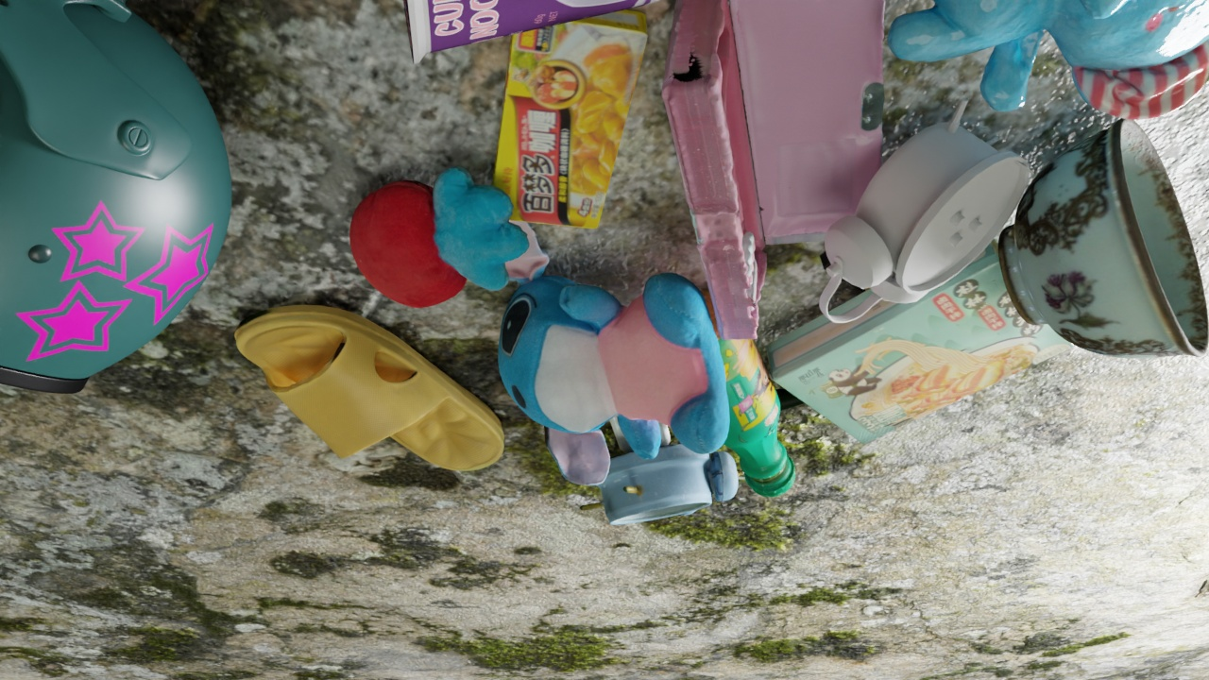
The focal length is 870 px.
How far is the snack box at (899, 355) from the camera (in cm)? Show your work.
Edges: (773, 381), (1002, 274)
Actual span ≈ 20.4 cm
Apparent span = √((1002 − 773)² + (381 − 274)²) = 253 px
Depth = focal length × actual span / apparent span = 870 × 20.4 / 253 = 70.2 cm
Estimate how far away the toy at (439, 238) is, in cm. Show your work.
Edges: (360, 272), (526, 231)
Actual span ≈ 11.4 cm
Apparent span = √((526 − 360)² + (272 − 231)²) = 171 px
Depth = focal length × actual span / apparent span = 870 × 11.4 / 171 = 58.0 cm
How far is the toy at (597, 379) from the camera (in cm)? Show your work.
Edges: (500, 378), (724, 378)
Actual span ≈ 16.2 cm
Apparent span = 724 − 500 = 224 px
Depth = focal length × actual span / apparent span = 870 × 16.2 / 224 = 62.9 cm
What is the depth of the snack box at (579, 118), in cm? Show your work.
Edges: (582, 19), (555, 224)
Actual span ≈ 12.9 cm
Apparent span = √((582 − 555)² + (224 − 19)²) = 207 px
Depth = focal length × actual span / apparent span = 870 × 12.9 / 207 = 54.2 cm
